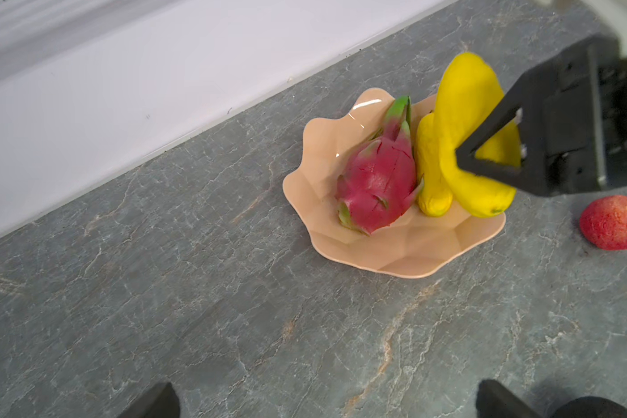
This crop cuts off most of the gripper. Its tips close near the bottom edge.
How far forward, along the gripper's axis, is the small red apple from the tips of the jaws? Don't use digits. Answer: twenty-one centimetres
